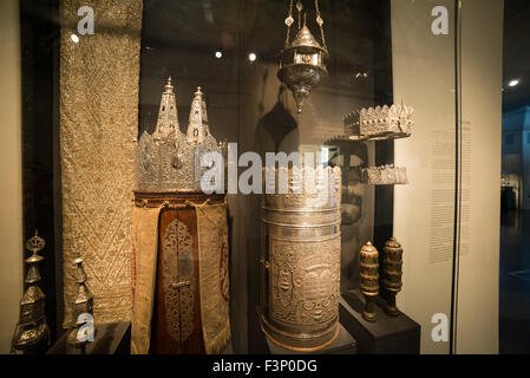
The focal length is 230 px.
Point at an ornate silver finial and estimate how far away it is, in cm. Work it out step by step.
Position in the image: (32, 307)
Edges: (28, 353), (36, 230)
Span in pixels = sqrt((36 - 28)**2 + (353 - 230)**2) = 123 px
Real span ~ 39.2 cm
Depth = focal length * real span / span in pixels = 230 * 39.2 / 123 = 73.3 cm
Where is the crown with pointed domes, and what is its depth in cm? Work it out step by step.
Position in the image: (175, 147)
Edges: (159, 190), (197, 88)
Span in pixels = sqrt((197 - 159)**2 + (190 - 88)**2) = 109 px
Real span ~ 37.0 cm
Depth = focal length * real span / span in pixels = 230 * 37.0 / 109 = 78.1 cm
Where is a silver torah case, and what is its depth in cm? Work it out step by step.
Position in the image: (301, 262)
Edges: (296, 350), (308, 168)
Span in pixels = sqrt((308 - 296)**2 + (350 - 168)**2) = 182 px
Real span ~ 66.3 cm
Depth = focal length * real span / span in pixels = 230 * 66.3 / 182 = 83.8 cm
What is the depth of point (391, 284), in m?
0.954
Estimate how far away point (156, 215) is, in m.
0.733
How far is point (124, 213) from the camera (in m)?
0.950
